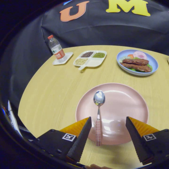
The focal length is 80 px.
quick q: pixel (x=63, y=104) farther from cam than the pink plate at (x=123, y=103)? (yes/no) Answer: Yes.
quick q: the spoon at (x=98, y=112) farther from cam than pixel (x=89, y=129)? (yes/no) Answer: Yes.
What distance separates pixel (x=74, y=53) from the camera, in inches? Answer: It's 20.1 inches away.
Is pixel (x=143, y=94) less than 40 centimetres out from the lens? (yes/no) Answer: Yes.
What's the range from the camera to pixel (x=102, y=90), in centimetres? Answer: The depth is 23.7 centimetres.
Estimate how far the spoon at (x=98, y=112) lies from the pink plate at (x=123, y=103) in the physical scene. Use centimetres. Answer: Just about 7.9 centimetres.
